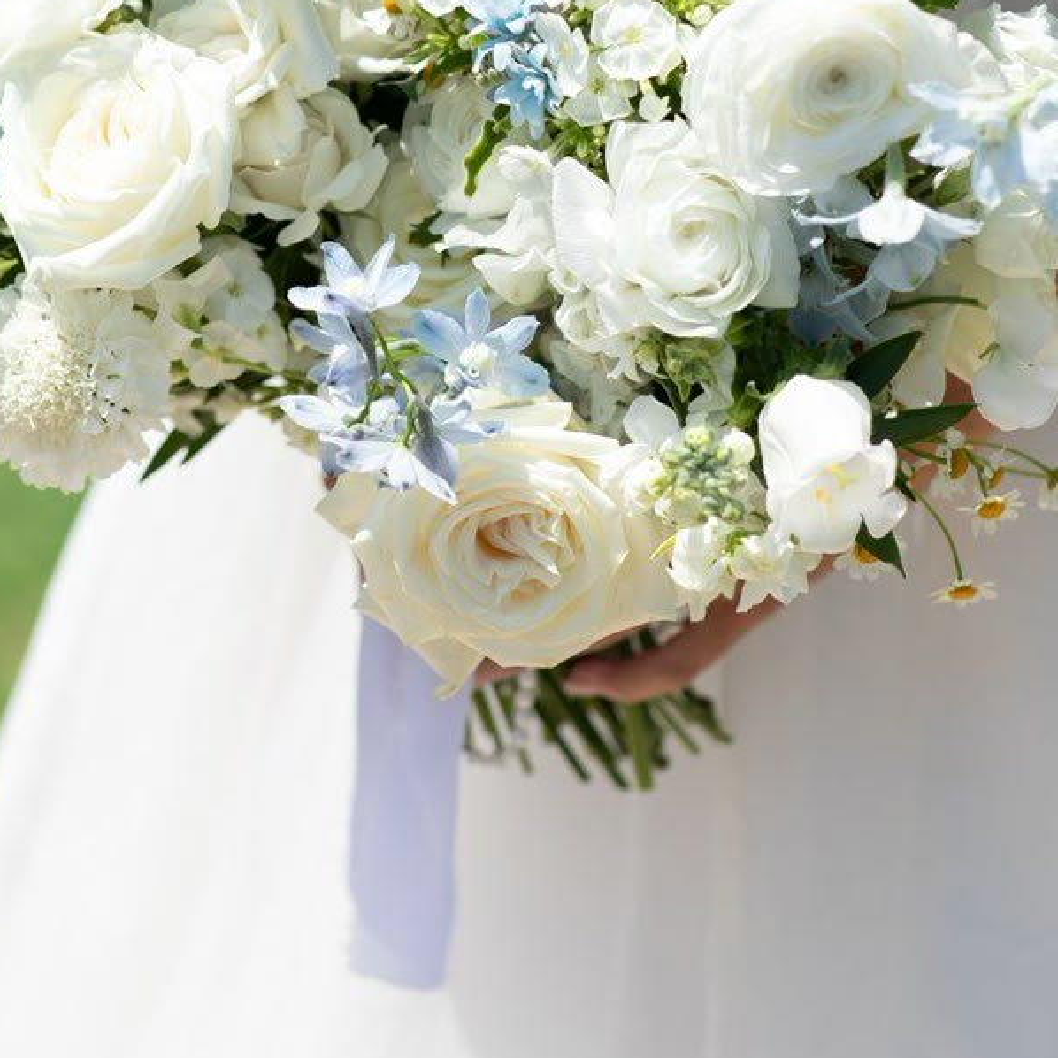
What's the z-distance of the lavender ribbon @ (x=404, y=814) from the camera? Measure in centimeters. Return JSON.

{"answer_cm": 126.2}

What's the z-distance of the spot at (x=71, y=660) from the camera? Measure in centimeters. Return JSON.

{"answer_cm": 159.9}

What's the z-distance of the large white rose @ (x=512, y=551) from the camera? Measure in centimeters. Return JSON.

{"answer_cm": 100.5}

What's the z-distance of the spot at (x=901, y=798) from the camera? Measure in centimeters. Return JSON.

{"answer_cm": 125.7}

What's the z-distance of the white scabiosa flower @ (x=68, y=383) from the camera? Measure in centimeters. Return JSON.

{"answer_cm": 101.3}

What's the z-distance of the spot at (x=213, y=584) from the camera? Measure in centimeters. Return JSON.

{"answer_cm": 154.0}

